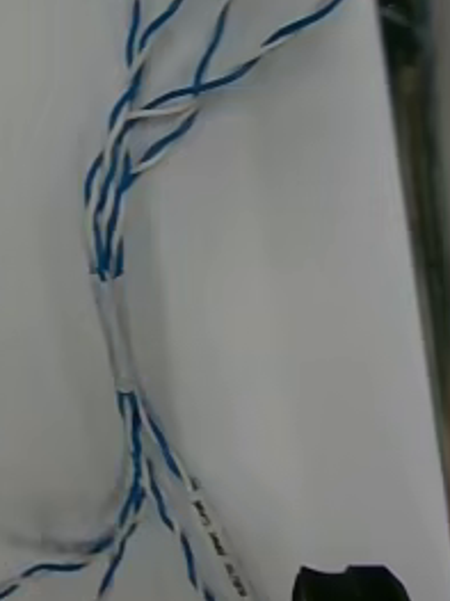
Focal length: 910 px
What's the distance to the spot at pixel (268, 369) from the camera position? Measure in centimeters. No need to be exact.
16
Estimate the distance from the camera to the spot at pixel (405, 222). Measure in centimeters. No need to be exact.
15
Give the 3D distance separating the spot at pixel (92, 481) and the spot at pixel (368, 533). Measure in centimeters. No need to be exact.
5
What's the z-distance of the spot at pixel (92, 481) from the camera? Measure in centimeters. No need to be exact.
16
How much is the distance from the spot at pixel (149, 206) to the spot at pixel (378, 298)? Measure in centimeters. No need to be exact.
4
